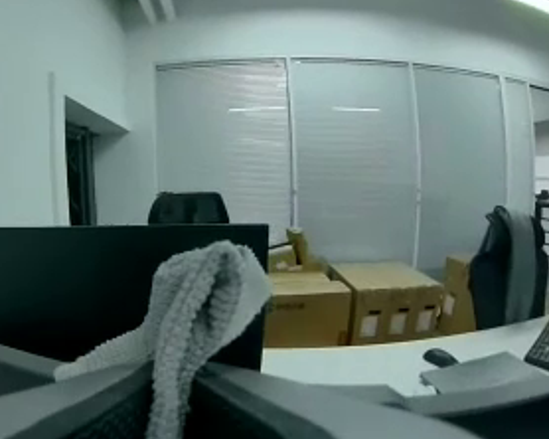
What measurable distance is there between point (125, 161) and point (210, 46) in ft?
4.220

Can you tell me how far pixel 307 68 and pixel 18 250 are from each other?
2.733 meters

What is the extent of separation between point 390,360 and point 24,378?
100.8 cm

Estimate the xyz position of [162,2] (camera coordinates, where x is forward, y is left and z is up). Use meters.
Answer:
(2.024, 0.794, 1.799)

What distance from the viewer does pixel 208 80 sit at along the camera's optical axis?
8.056ft

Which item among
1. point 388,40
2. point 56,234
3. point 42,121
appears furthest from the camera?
point 388,40

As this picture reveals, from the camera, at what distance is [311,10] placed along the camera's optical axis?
2530 millimetres

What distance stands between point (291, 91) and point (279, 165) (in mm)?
650

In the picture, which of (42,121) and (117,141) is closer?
(42,121)

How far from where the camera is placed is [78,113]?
1.532 metres

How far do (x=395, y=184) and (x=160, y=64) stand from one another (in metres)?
2.372

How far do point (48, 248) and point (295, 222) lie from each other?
7.984 feet

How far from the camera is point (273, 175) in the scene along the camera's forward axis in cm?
264.0

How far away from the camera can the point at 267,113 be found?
8.446 feet

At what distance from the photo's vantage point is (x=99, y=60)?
1.690 m

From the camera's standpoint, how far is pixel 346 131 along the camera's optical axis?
2700 millimetres

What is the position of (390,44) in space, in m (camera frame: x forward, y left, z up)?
(2.678, -1.162, 1.591)

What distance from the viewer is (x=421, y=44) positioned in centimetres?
272.8

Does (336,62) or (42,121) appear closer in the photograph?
(42,121)

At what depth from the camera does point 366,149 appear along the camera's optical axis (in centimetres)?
274.6

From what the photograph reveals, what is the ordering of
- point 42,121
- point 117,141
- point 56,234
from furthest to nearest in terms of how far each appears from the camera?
point 117,141
point 42,121
point 56,234

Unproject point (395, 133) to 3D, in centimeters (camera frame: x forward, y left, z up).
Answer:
(277.4, -112.8, 76.1)
